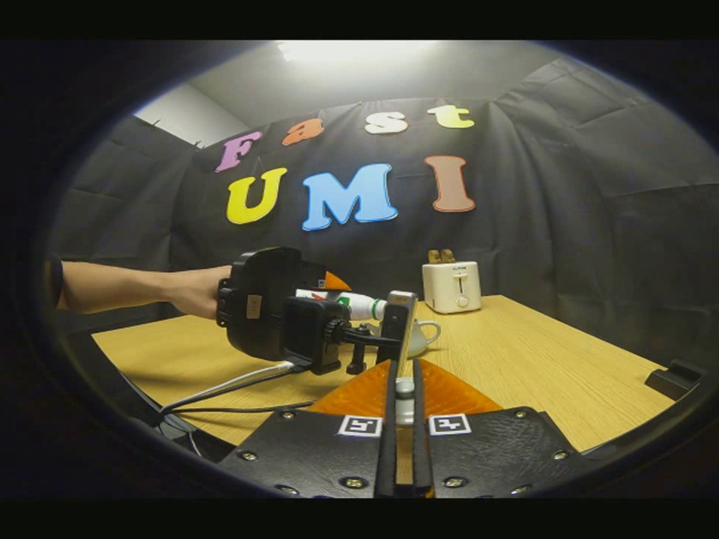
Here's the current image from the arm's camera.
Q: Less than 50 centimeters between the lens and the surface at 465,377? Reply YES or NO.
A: YES
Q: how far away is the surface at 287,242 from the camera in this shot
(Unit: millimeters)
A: approx. 873 millimeters
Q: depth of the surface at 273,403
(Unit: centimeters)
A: approx. 20.4 centimeters
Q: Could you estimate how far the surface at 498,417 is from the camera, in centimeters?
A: approx. 5.3 centimeters
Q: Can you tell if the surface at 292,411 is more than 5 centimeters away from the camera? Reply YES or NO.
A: YES
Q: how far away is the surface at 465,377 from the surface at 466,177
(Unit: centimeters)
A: approx. 79.0 centimeters
